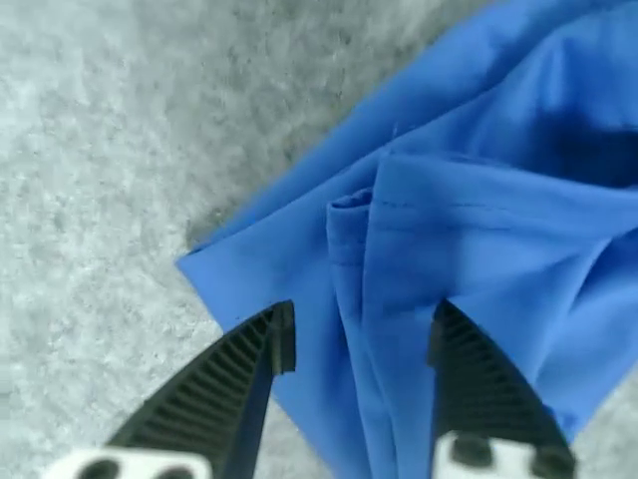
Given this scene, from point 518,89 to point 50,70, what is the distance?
152 mm

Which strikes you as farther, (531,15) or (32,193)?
(32,193)

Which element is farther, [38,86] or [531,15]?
[38,86]

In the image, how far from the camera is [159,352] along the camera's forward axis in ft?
0.570

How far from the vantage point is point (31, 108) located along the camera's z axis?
0.157 meters

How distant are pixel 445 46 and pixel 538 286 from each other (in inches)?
3.04

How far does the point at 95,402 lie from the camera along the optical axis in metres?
0.180

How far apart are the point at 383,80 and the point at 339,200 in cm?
4.5

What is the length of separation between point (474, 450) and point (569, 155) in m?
0.100

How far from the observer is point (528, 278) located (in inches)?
5.14

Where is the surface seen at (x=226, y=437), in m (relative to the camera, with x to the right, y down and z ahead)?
(-0.017, 0.036, 0.083)

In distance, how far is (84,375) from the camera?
0.178m

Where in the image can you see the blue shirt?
[499,201]

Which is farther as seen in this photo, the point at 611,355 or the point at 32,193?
the point at 32,193

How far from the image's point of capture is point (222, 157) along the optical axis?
0.156 meters

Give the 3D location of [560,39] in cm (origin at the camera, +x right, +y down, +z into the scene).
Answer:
(6.8, -5.6, 12.7)

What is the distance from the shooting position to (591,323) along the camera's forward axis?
136mm

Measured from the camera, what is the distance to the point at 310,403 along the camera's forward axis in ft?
0.552
